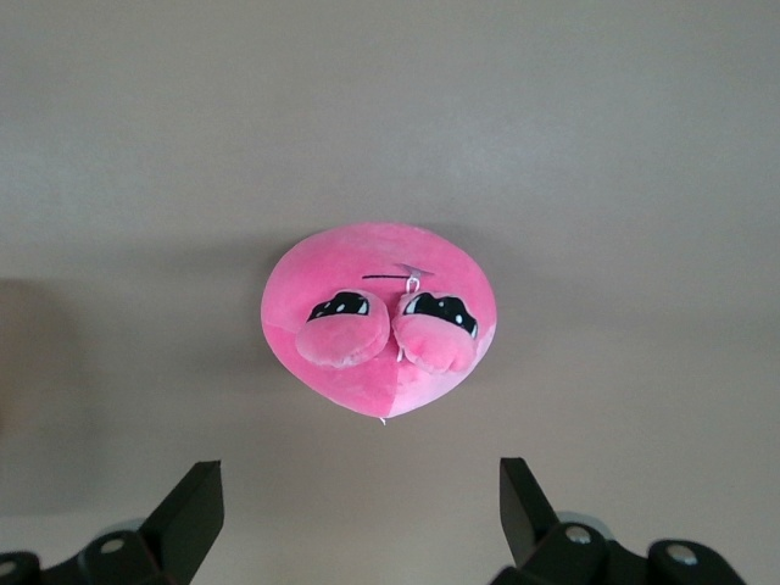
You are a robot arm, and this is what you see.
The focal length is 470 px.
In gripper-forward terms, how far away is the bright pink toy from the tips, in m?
0.128 m more.
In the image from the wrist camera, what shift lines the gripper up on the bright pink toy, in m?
Go 0.003 m to the right and 0.035 m up.
